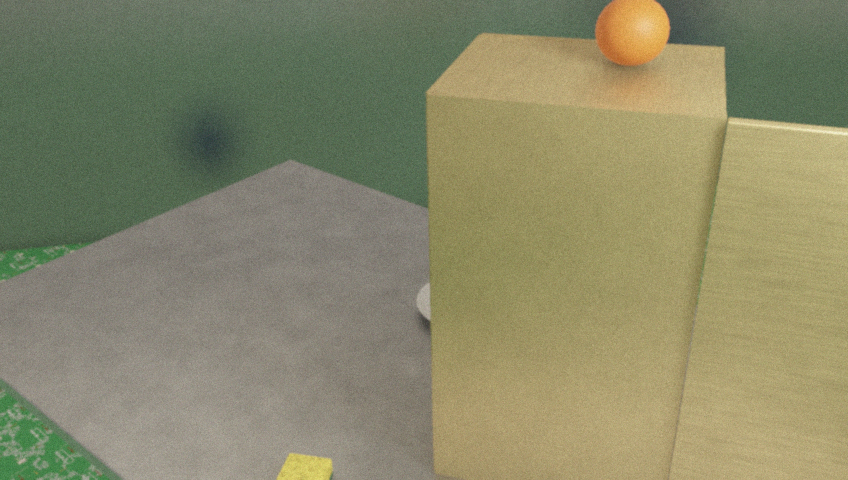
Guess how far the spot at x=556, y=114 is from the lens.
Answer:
roughly 83.4 cm
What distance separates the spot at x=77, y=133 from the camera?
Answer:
roughly 335.3 cm
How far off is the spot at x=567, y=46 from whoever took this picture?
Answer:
roughly 101.3 cm
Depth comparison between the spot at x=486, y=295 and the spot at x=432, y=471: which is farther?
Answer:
the spot at x=432, y=471
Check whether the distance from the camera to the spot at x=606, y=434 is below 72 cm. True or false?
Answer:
false
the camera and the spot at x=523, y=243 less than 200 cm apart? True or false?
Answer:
true
